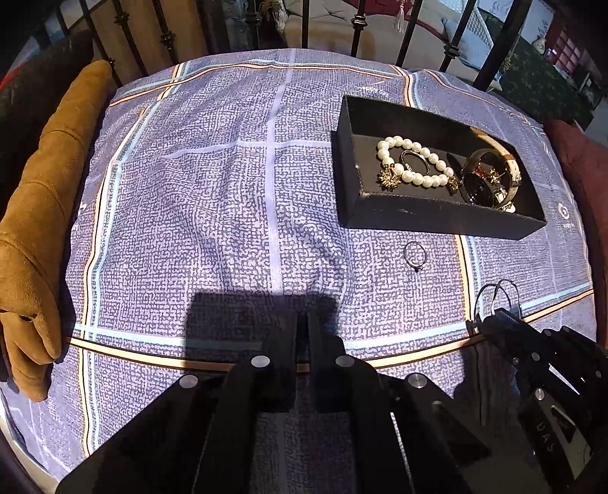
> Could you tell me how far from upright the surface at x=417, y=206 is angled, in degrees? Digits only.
2
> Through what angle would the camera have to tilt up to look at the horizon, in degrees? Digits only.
70
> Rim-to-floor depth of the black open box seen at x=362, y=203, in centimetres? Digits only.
3.9
